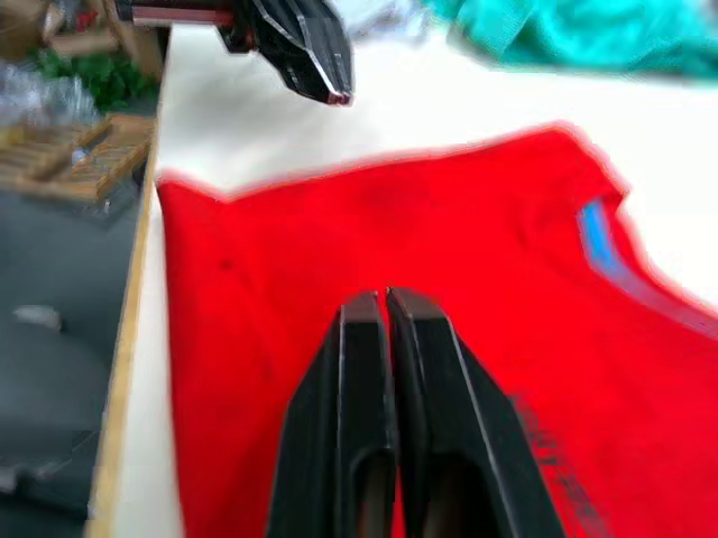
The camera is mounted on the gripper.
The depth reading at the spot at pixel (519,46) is 15 in.
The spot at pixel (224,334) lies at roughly 6 in from the camera.
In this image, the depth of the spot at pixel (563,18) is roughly 15 in.
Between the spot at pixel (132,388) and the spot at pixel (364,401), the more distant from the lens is the spot at pixel (132,388).
